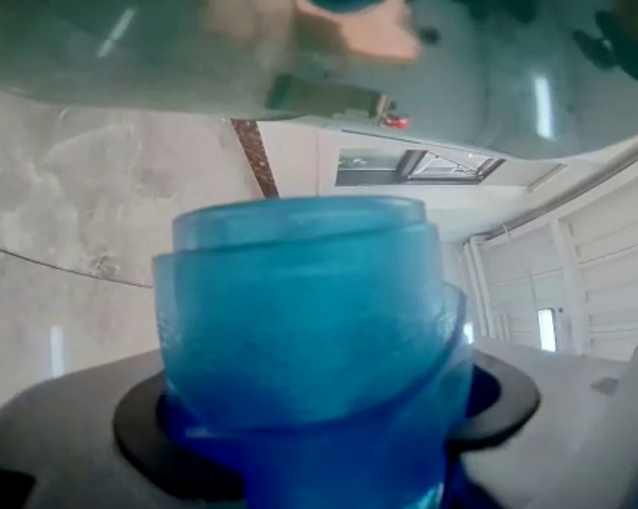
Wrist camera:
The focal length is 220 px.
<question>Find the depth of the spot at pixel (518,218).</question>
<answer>I'd estimate 202.6 centimeters.</answer>
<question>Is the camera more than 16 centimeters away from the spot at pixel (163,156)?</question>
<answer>Yes</answer>
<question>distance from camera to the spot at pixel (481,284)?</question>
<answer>It's 257.7 centimeters away.</answer>
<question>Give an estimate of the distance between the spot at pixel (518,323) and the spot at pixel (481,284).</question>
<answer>Roughly 71.9 centimeters in a straight line.</answer>
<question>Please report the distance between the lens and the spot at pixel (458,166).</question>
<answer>Roughly 167.5 centimeters from the viewpoint.</answer>
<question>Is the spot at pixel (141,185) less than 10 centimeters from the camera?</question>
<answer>No</answer>
